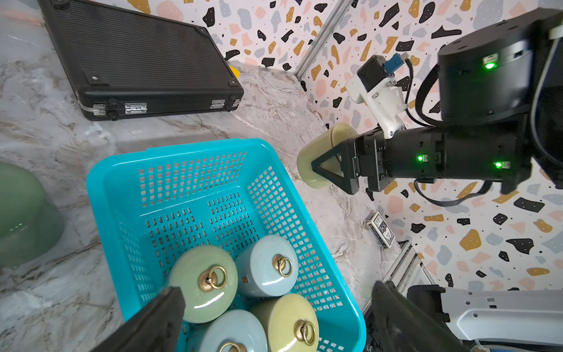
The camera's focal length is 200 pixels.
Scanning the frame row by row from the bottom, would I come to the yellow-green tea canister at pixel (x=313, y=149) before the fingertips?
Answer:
No.
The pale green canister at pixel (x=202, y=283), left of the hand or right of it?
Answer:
Going by the photo, left.
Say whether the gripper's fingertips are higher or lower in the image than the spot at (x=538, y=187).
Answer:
The gripper's fingertips are lower in the image.
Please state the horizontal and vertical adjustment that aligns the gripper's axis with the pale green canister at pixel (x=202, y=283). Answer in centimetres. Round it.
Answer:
Shift 8 cm left and 10 cm down.
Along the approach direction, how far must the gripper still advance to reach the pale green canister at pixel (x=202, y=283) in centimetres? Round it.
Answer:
Roughly 9 cm.
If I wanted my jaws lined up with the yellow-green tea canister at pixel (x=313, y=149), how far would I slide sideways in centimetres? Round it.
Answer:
Roughly 6 cm right.
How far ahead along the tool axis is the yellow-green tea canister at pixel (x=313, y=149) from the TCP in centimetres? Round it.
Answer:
About 25 cm along the axis.
